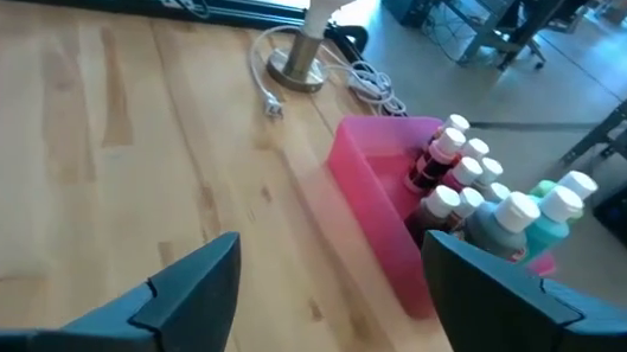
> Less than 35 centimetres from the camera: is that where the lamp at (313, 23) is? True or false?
false
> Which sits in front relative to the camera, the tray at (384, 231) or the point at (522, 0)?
The tray at (384, 231) is closer to the camera.
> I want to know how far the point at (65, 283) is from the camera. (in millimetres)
About 300 millimetres.
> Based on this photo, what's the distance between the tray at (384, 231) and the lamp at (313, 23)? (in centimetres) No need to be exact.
The distance is about 33 centimetres.
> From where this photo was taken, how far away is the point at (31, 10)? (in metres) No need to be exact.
Depth: 0.51 metres.
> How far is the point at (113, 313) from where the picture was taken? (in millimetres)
Approximately 61 millimetres.
